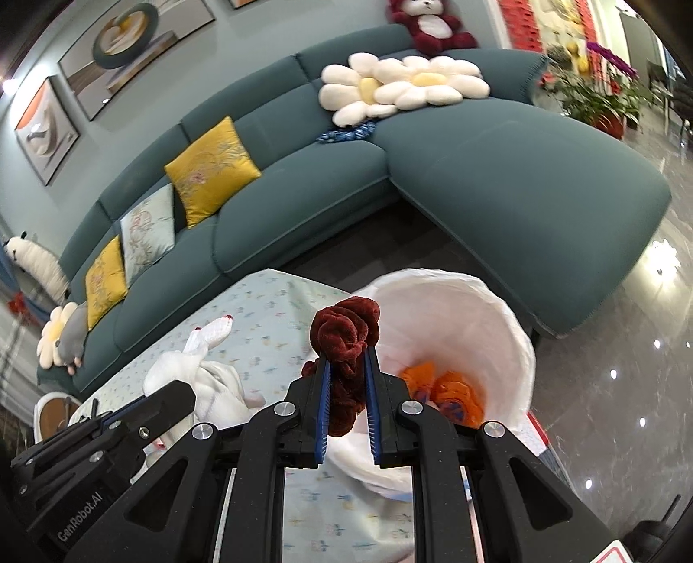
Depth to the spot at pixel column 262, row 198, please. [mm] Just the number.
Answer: 920
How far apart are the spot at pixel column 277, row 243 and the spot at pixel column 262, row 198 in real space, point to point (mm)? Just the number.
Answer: 193
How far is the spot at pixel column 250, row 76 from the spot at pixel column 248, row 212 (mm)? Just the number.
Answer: 904
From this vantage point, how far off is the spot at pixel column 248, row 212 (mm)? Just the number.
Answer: 916
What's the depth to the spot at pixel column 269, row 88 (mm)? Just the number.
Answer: 1091
